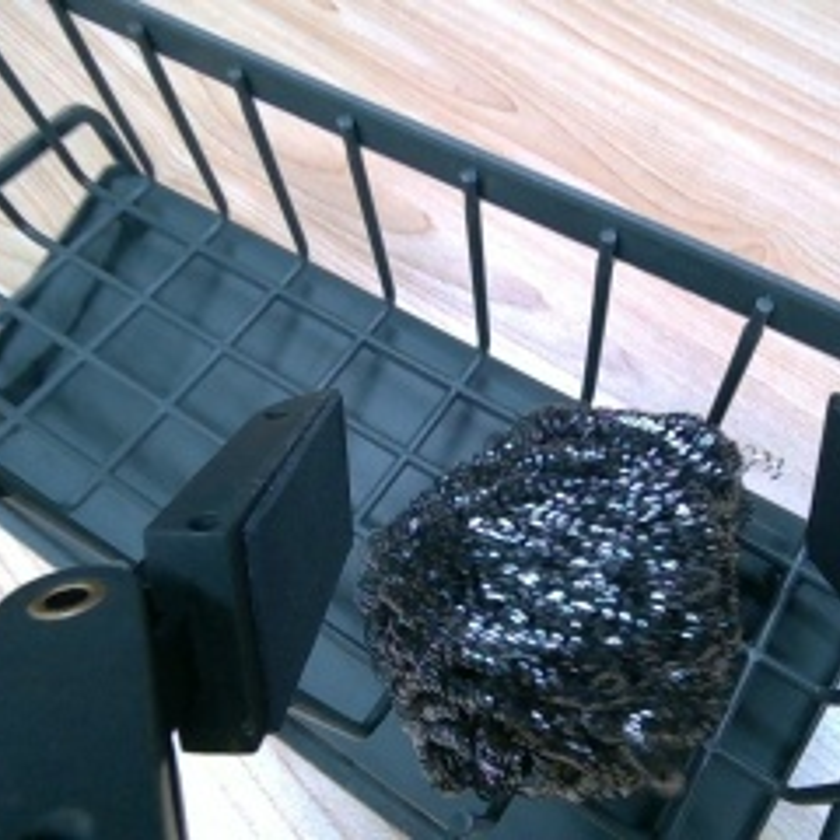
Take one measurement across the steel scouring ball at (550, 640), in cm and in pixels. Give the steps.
Real size ≈ 5.7 cm
Edges: (547, 792), (556, 410)
Size in the image = √((556 − 547)² + (792 − 410)²) = 382 px
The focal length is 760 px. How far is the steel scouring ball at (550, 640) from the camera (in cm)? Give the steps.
Depth = focal length × real size ÷ size in the image = 760 × 5.7 ÷ 382 = 11.3 cm
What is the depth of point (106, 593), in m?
0.064
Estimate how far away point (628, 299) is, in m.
0.241
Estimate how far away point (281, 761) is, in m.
0.178
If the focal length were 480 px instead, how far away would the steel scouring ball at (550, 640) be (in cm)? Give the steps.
Depth = focal length × real size ÷ size in the image = 480 × 5.7 ÷ 382 = 7.2 cm
